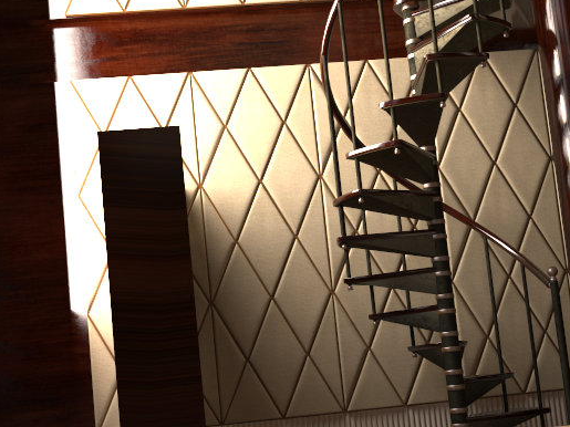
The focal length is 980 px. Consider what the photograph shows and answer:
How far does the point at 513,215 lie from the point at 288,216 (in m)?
1.15

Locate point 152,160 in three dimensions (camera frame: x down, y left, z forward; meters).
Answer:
(-0.19, 0.49, 3.65)

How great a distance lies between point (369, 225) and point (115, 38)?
1.61 metres

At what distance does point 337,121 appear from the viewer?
4703mm

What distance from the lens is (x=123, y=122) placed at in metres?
4.90

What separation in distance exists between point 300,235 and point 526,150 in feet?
4.11

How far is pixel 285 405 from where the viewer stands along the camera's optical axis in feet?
15.6

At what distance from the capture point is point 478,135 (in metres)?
5.07

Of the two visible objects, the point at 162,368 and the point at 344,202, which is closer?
the point at 162,368

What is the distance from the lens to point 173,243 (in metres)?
3.60

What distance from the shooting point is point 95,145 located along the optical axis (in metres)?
4.87

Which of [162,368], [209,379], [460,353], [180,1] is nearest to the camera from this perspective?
[162,368]

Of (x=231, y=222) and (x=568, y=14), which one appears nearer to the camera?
(x=568, y=14)

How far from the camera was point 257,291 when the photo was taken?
482 cm

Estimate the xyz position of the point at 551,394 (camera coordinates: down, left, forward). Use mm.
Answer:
(906, -1334, 4889)

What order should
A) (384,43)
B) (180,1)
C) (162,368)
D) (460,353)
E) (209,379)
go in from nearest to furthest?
(162,368)
(384,43)
(460,353)
(209,379)
(180,1)

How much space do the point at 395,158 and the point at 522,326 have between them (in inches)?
51.1

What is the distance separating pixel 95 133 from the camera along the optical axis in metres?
4.88

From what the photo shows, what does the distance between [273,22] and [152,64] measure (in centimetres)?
67

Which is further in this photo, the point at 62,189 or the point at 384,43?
the point at 62,189

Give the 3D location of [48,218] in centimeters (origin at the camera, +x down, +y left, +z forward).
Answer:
(3, 116, 481)

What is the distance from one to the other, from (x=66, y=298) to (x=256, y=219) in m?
1.00

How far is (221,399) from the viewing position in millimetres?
4717
